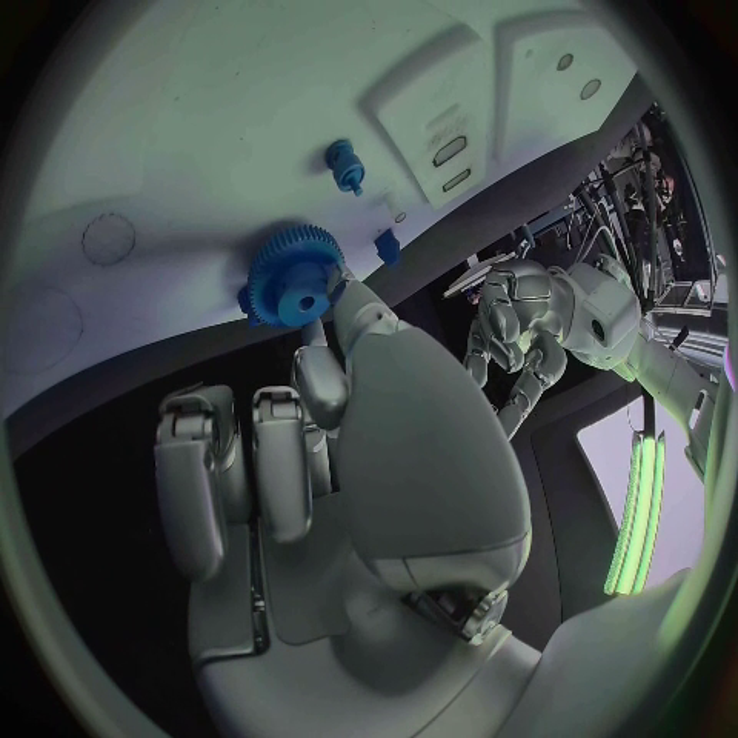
> Give me the range from the camera to the small blue peg located at [343, 159].
a) 7cm
b) 33cm
c) 15cm
a
> nearer the camera? the spot at pixel [365, 260] or the blue gear located at [294, 277]
a) the spot at pixel [365, 260]
b) the blue gear located at [294, 277]
b
> Distance from camera to the spot at pixel [383, 209]: does it exceed 20cm?
a) Yes
b) No
b
> The spot at pixel [420, 231] is less than 30cm from camera, true?
a) No
b) Yes
b
> Okay, the spot at pixel [269, 160] versus the spot at pixel [271, 212]: which one's closer to the camera?
a) the spot at pixel [271, 212]
b) the spot at pixel [269, 160]
b
